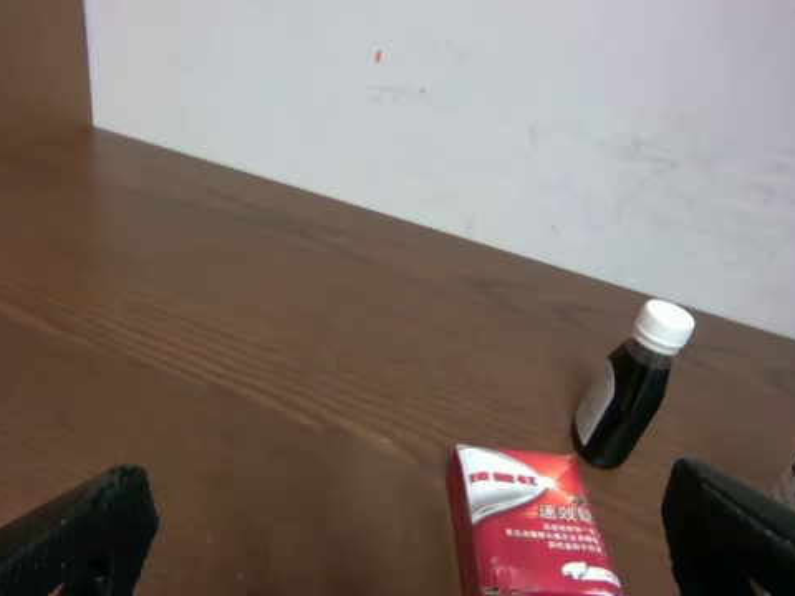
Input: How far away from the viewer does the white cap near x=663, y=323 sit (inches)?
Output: ~12.1 in
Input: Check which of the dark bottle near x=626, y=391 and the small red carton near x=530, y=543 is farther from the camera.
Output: The dark bottle
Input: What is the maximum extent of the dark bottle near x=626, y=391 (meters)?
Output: ~0.115 m
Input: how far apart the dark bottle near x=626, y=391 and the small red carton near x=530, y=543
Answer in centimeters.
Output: ~12.6 cm
